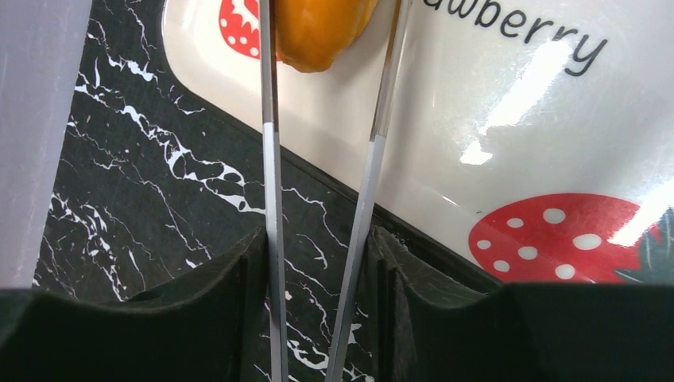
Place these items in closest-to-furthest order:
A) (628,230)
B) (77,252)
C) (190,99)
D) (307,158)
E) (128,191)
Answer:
1. (628,230)
2. (307,158)
3. (190,99)
4. (128,191)
5. (77,252)

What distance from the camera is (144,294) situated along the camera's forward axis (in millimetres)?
82

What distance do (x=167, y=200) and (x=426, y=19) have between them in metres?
0.217

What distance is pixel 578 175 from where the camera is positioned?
0.145 metres

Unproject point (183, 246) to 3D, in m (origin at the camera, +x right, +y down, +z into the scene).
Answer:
(-0.116, 0.039, 0.260)

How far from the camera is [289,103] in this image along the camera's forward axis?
0.654 ft

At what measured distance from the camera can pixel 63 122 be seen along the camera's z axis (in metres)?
0.306

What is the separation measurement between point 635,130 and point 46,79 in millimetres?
406

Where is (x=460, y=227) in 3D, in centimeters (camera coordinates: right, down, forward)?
(5.9, 1.6, 16.5)

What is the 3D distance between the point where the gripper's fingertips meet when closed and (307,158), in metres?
0.052

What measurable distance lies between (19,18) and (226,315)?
31.7 centimetres

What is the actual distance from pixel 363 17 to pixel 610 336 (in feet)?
0.482

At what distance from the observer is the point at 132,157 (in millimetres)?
272

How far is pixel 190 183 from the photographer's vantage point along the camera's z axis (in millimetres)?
248

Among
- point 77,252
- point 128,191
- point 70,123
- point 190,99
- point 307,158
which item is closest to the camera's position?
point 307,158

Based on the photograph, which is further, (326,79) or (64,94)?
(64,94)

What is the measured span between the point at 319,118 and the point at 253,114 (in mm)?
39

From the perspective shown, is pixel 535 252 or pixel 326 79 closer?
pixel 535 252

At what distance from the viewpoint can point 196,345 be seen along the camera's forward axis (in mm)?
72

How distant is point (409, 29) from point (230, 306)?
0.147m

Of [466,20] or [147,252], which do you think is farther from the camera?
[147,252]

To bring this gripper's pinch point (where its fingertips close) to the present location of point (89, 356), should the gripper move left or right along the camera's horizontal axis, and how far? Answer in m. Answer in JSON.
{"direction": "left", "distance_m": 0.025}

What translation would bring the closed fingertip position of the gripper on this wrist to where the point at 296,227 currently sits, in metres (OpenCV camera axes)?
(-0.017, 0.003, 0.065)

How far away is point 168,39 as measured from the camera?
21.7cm

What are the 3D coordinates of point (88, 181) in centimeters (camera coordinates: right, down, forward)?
(-22.0, -1.2, 30.2)

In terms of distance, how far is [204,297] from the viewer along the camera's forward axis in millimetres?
77

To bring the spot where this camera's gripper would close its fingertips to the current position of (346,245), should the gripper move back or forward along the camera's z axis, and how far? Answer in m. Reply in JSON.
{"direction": "forward", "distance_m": 0.052}
